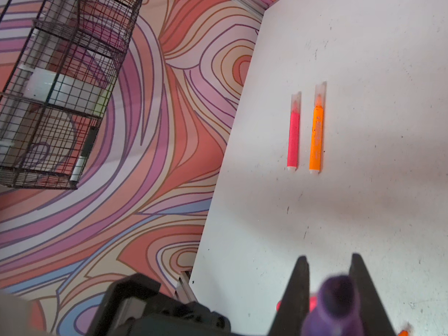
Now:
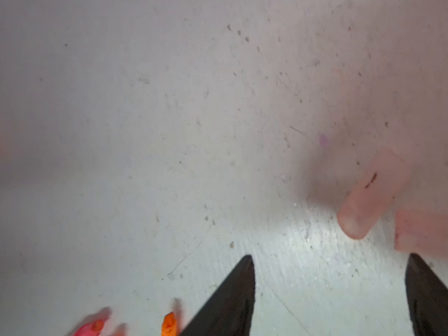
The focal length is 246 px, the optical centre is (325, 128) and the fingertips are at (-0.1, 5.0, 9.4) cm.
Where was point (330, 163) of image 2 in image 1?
out of view
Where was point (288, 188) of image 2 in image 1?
out of view
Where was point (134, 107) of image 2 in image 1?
[435, 187]
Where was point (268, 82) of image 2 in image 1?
out of view
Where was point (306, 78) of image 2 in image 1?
out of view
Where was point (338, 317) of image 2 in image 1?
out of view
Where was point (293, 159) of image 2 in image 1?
out of view
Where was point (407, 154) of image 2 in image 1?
out of view
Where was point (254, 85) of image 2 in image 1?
out of view
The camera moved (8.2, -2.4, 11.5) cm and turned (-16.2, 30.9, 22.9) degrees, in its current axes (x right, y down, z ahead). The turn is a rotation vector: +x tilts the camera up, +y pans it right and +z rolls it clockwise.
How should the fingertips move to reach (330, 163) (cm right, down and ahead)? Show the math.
Match in image 1: out of view, so can't triangulate
Estimated depth ≈ 11.4 cm
Right of the camera = (x − centre x) × depth ÷ focal length = (330 − 325) × 11.4 ÷ 246 = 0.2 cm
Down from the camera = (y − centre y) × depth ÷ focal length = (163 − 128) × 11.4 ÷ 246 = 1.6 cm
Offset = (right, down, depth) − fingertips = (0.2, 1.6, 11.4) − (-0.1, 5.0, 9.4) = (0.3, -3.4, 2.0) cm
Between the fingers? no
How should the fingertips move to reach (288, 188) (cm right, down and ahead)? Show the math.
Match in image 1: out of view, so can't triangulate
Estimated depth ≈ 12.3 cm
Right of the camera ≈ -1.9 cm
Down from the camera ≈ 2.8 cm
Offset = (right, down, depth) − fingertips = (-1.9, 2.8, 12.3) − (-0.1, 5.0, 9.4) = (-1.8, -2.2, 2.9) cm
Between the fingers? no
